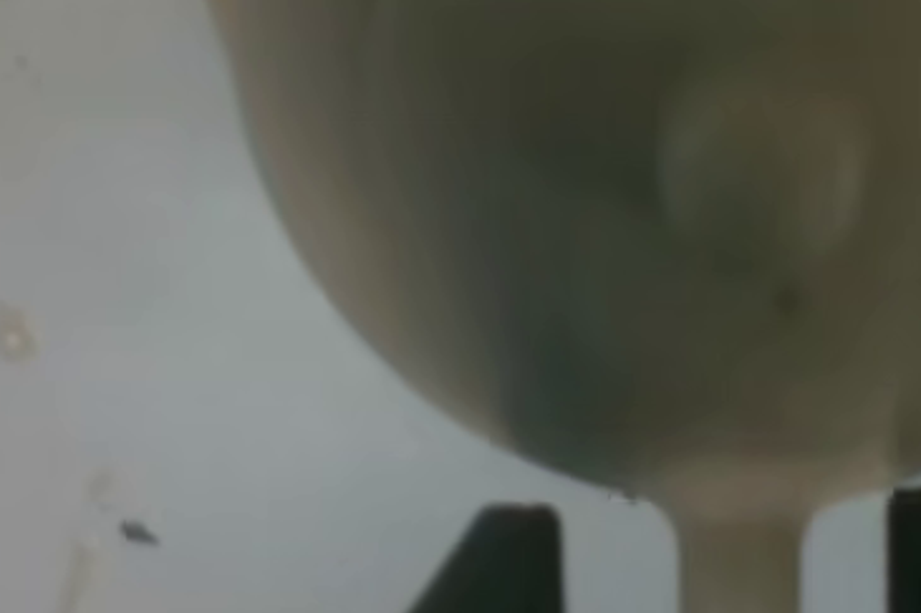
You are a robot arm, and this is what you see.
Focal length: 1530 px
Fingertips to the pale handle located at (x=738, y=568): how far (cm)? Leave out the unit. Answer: 0.7
